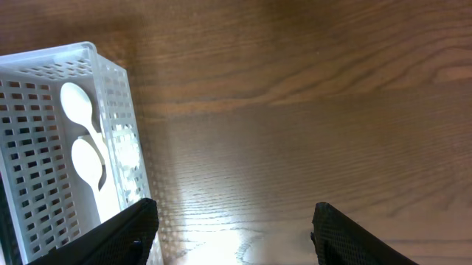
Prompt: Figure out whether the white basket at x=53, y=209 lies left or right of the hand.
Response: left

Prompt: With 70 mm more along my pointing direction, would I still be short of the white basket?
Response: yep

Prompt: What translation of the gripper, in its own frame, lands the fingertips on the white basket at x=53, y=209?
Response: left: 228 mm, down: 142 mm, forward: 157 mm

